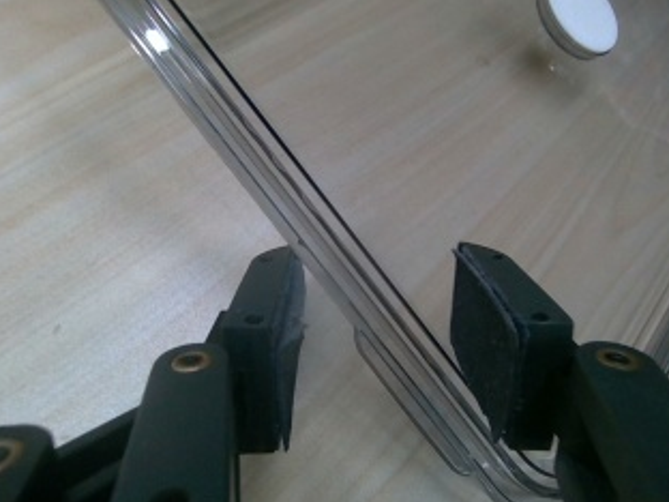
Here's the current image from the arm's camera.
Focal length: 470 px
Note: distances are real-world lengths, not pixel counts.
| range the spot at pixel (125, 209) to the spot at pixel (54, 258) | 2.2 cm. |
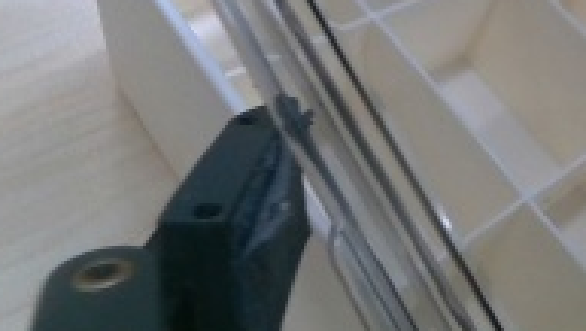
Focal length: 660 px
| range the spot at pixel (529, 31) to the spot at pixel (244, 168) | 15.3 cm. |
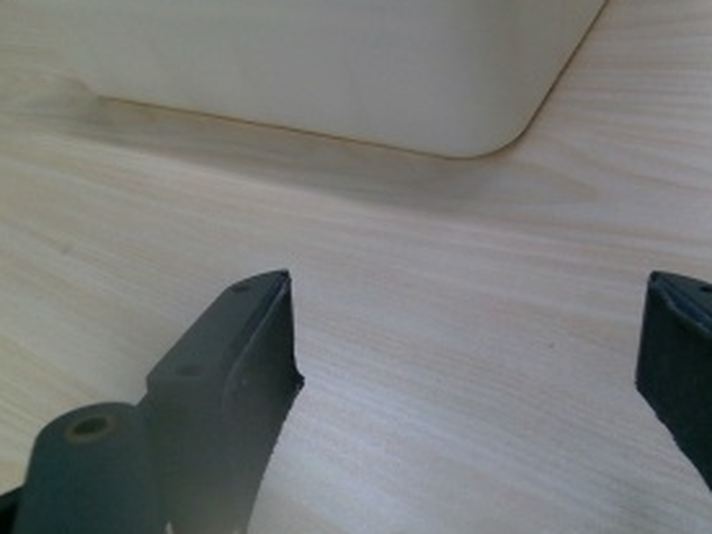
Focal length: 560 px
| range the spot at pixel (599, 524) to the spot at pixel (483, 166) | 13.4 cm. |
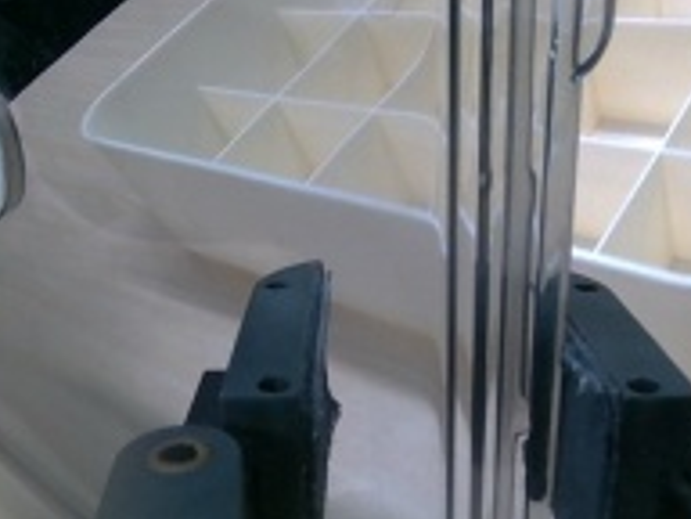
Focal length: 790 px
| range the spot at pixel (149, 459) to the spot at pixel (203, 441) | 0.5 cm. |
